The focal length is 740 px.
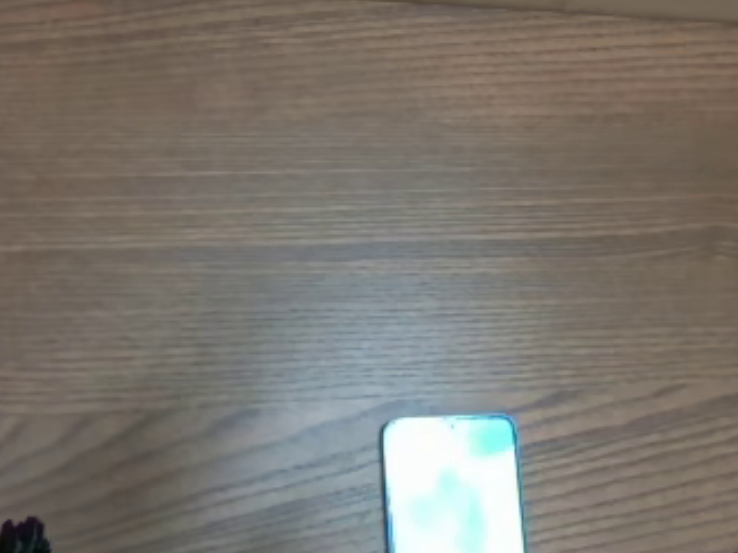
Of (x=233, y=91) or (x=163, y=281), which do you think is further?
(x=233, y=91)

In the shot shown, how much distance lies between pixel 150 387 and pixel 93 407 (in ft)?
0.096

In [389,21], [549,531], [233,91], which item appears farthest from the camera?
[389,21]

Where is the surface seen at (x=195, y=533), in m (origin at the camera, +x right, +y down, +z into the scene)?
(-0.088, 0.131, 0.370)

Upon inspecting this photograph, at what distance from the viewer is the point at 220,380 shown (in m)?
0.393

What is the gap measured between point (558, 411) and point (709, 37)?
0.956ft

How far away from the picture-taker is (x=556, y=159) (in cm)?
46.3

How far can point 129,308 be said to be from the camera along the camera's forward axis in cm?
39.6

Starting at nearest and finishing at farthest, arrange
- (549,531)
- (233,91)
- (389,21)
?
(549,531)
(233,91)
(389,21)

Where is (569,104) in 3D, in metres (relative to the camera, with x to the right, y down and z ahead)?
(0.130, -0.110, 0.476)

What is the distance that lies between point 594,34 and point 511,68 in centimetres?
6.8

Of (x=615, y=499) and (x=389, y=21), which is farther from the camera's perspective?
(x=389, y=21)

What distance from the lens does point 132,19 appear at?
17.47 inches

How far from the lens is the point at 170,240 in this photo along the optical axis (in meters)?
0.410

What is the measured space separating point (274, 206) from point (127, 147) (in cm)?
8.7

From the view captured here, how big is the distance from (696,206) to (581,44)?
0.132 metres

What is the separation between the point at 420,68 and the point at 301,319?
178mm

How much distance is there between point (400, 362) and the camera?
0.411m

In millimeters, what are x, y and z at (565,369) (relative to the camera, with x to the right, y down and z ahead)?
(116, 55, 426)

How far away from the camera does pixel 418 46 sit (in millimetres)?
470

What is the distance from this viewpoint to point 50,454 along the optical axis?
0.370 meters

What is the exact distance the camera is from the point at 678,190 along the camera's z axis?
471 mm

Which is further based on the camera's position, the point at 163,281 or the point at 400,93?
the point at 400,93
